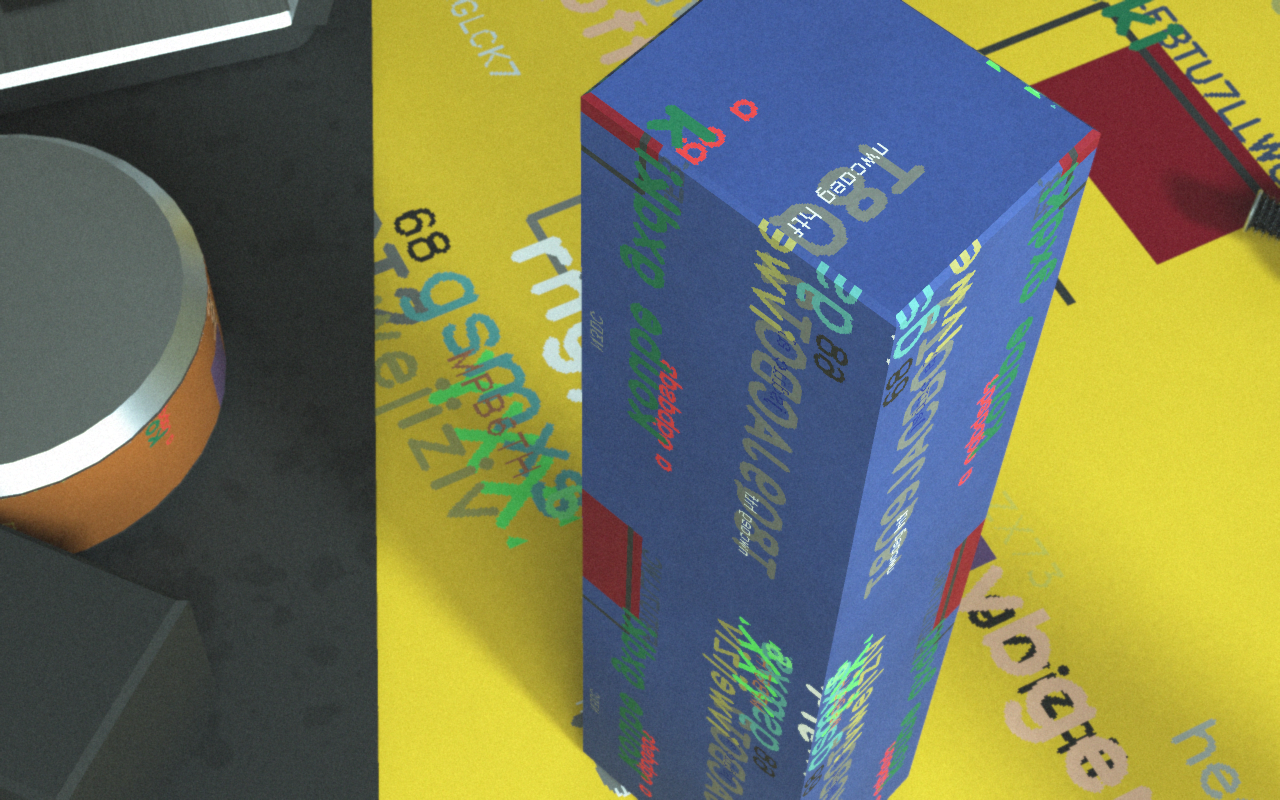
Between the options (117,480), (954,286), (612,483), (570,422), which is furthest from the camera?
(570,422)

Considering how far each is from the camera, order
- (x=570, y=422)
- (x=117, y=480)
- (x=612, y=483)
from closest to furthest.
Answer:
(x=612, y=483)
(x=117, y=480)
(x=570, y=422)

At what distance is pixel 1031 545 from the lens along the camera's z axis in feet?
1.466

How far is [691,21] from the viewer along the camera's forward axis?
0.269 m

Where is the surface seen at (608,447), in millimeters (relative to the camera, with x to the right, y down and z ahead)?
(-4, 7, 322)

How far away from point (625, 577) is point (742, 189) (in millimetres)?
108

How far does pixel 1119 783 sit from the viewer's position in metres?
0.420

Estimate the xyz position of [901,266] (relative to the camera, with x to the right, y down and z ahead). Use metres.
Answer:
(0.029, -0.015, 0.250)

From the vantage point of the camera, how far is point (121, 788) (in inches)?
15.35

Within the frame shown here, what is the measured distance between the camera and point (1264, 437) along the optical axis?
0.461 meters

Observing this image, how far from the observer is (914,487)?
29.4cm

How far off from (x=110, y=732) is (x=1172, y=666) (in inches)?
7.79

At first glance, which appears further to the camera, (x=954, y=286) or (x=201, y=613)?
(x=201, y=613)

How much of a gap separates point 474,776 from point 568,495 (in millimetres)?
62

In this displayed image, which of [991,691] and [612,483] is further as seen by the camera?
[991,691]

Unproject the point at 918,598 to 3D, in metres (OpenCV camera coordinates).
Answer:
(0.041, 0.029, 0.335)

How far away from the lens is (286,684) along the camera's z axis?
42.5 centimetres

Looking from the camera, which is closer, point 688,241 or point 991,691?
point 688,241

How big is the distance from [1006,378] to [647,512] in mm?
59

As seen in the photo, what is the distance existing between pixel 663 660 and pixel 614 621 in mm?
11

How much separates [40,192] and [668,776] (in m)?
0.168

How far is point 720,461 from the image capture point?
0.981 ft

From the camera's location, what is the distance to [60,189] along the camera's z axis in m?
0.443
